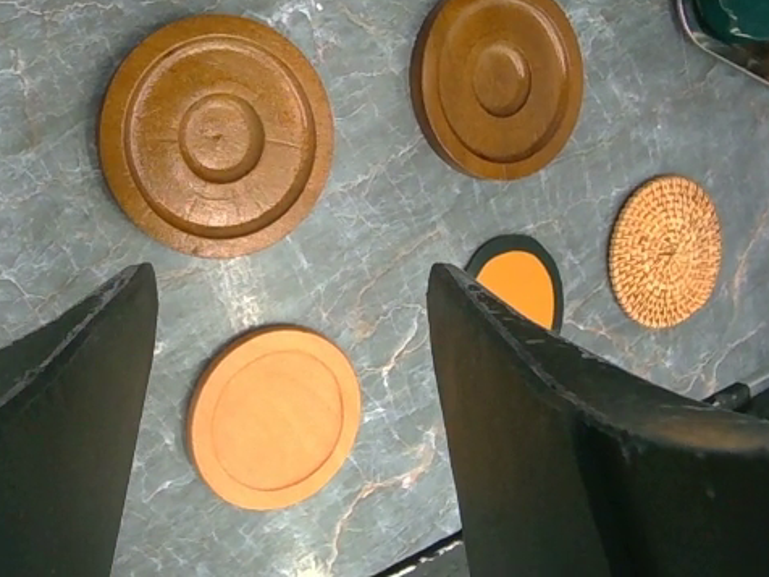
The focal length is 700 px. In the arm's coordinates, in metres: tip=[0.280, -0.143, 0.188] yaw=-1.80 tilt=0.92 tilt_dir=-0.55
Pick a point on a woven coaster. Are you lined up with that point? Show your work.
Woven coaster: at (668, 230)
Where the gripper would land if lowered straight down: (144, 226)
Gap right in the image: about 0.331 m
Gap up in the image: about -0.013 m
Image right, in the arm's axes = (cos(yaw), sin(yaw)) = (cos(-1.80), sin(-1.80)) = (-0.227, -0.974)
Image up, in the arm's axes = (-sin(yaw), cos(yaw)) = (0.974, -0.227)
Move = gap right * image right + gap up * image up = 0.331 * (-0.227, -0.974) + (-0.013) * (0.974, -0.227) = (-0.088, -0.319) m
Target = tip + move = (0.280, -0.143) + (-0.088, -0.319) = (0.192, -0.462) m
Distance to move = sqrt((-0.088)^2 + (-0.319)^2) = 0.331 m
Lined up (within 0.02 m)? 0.331 >= 0.02, so no
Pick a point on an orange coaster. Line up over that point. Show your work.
Orange coaster: at (277, 398)
Where the gripper would land if lowered straight down: (144, 226)
Gap right in the image: about 0.064 m
Gap up in the image: about -0.086 m
Image right, in the arm's axes = (cos(yaw), sin(yaw)) = (cos(-1.80), sin(-1.80)) = (-0.227, -0.974)
Image up, in the arm's axes = (-sin(yaw), cos(yaw)) = (0.974, -0.227)
Move = gap right * image right + gap up * image up = 0.064 * (-0.227, -0.974) + (-0.086) * (0.974, -0.227) = (-0.098, -0.043) m
Target = tip + move = (0.280, -0.143) + (-0.098, -0.043) = (0.182, -0.186) m
Distance to move = sqrt((-0.098)^2 + (-0.043)^2) = 0.107 m
Already lined up (within 0.02 m)? 0.107 >= 0.02, so no
